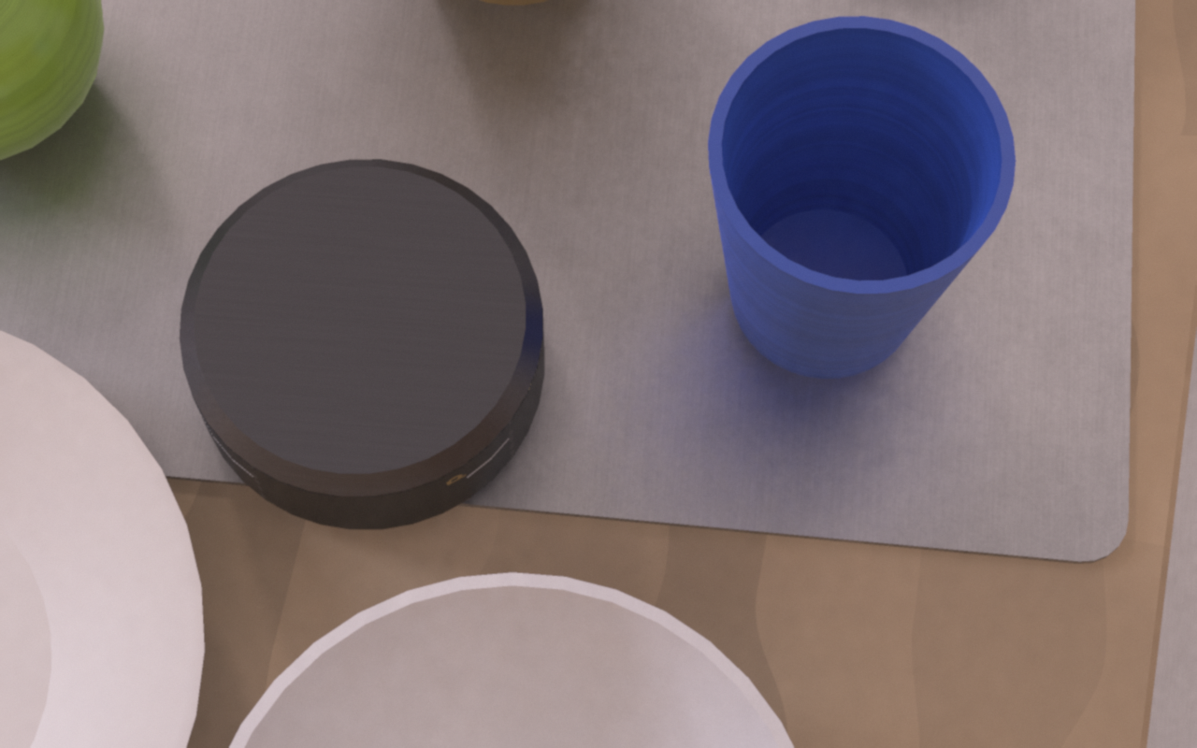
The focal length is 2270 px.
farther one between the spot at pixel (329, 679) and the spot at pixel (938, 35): The spot at pixel (938, 35).
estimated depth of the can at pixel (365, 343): 52.6 cm.
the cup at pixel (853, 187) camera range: 56.2 cm.
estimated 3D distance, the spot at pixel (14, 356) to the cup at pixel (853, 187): 20.7 cm.
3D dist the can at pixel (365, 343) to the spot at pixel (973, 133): 14.7 cm.
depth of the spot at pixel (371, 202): 53.8 cm.
